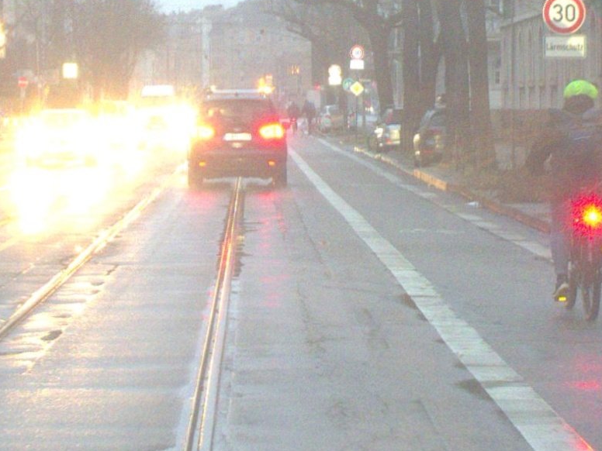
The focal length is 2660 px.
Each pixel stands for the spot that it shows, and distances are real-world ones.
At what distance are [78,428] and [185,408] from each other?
0.98 metres

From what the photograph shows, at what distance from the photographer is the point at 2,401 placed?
14461mm

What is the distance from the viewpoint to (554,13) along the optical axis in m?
37.0

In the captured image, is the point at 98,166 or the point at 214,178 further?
the point at 98,166

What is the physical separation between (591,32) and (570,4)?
1.62ft

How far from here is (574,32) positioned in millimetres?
36941

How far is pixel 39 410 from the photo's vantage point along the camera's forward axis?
14.1 metres

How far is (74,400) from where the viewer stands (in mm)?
14577

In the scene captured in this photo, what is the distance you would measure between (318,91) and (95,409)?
76.2ft

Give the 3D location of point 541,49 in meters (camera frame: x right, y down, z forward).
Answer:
(3.34, -2.44, 36.96)

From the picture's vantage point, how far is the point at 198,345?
17.6 meters

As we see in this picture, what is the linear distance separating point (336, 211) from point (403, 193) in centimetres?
98

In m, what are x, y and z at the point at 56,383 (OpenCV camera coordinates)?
(-1.44, 0.93, 15.75)

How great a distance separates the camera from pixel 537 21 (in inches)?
1458

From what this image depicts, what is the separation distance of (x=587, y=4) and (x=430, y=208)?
3.56 metres

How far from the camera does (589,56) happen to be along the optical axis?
36978 mm

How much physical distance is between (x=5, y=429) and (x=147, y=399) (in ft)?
4.87

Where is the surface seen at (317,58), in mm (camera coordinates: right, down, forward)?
(237, -2333, 37233)

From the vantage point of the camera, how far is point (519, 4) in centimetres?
3706
